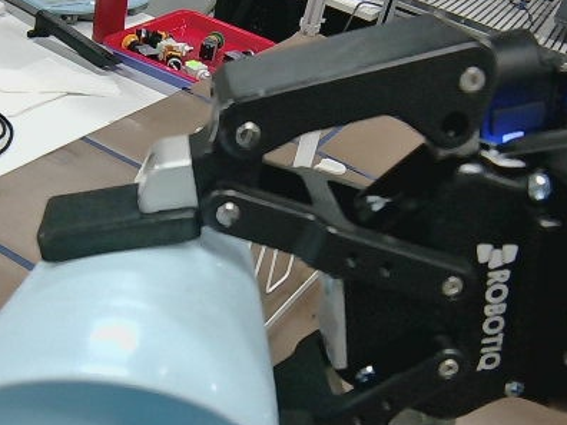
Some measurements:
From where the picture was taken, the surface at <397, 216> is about 17 centimeters away.
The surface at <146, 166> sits 17 centimeters from the camera.
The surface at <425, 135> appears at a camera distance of 15 centimeters.
